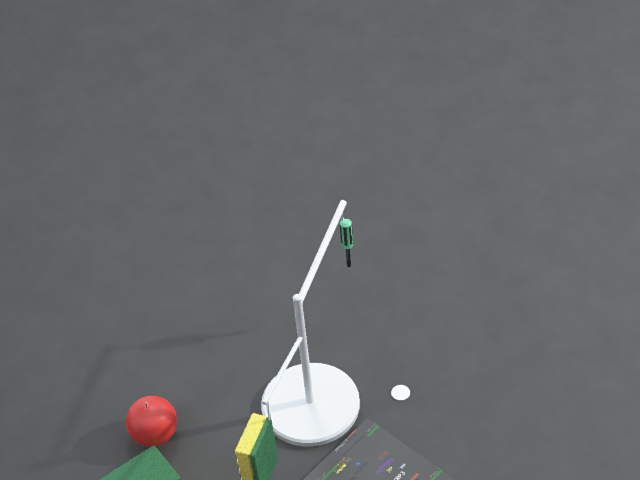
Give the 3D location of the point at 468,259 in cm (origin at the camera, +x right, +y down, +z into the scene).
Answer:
(21.5, 2.8, 182.3)

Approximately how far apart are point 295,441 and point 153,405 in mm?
187

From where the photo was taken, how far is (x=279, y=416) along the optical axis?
1.638 m

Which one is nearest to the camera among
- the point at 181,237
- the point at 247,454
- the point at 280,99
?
the point at 247,454

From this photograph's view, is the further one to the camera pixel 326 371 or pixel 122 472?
pixel 326 371

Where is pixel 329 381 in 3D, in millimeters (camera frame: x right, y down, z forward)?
(13, 188, 1672)

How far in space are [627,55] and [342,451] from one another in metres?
0.917

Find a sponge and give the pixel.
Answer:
[257,449]

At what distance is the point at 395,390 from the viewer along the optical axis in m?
1.669

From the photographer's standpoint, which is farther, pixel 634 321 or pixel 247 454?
pixel 634 321

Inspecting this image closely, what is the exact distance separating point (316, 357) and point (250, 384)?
9.8 cm

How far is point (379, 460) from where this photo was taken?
1583mm

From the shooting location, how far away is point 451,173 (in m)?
1.949

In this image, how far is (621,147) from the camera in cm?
196.3

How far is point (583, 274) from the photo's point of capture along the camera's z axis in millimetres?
1788

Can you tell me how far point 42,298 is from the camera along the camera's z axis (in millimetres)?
1829

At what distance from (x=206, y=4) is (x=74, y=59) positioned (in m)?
0.265

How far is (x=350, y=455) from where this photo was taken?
62.65 inches
